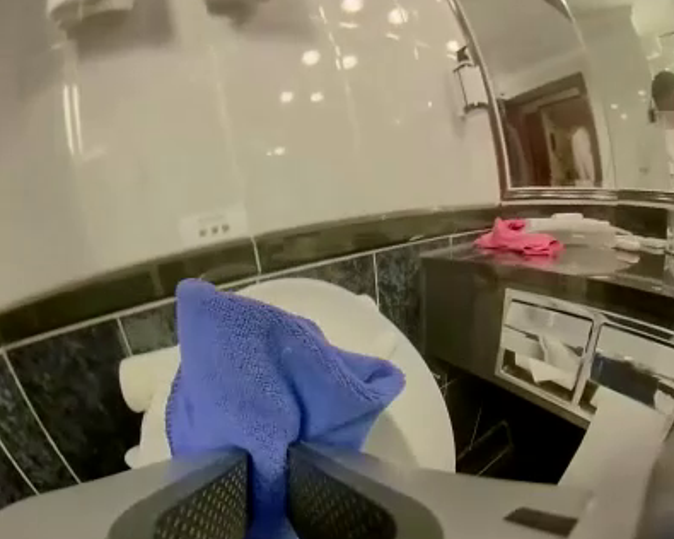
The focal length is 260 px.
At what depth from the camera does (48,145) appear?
217 mm

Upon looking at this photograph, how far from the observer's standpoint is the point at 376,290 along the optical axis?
52.1 cm

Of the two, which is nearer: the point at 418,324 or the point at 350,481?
the point at 350,481

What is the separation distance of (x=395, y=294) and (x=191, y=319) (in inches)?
19.41

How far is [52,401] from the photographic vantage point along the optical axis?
0.219 meters

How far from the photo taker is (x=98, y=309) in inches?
10.65

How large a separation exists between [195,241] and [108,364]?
0.806 ft

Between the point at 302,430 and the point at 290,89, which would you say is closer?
the point at 302,430

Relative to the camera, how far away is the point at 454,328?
53.0 cm

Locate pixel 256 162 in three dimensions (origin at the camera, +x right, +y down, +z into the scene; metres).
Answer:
(-0.117, -0.171, 0.384)

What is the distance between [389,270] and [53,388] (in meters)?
0.659

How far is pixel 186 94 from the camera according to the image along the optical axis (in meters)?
0.320

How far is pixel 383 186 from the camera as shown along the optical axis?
0.509 metres

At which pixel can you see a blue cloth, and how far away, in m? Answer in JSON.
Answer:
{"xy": [265, 377], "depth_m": 0.089}

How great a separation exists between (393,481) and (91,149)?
1.562 ft

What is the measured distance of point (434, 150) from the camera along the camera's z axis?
0.575m

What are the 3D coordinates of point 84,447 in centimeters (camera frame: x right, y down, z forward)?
(-43.6, 31.3, 24.3)

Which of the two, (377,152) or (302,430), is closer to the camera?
(302,430)
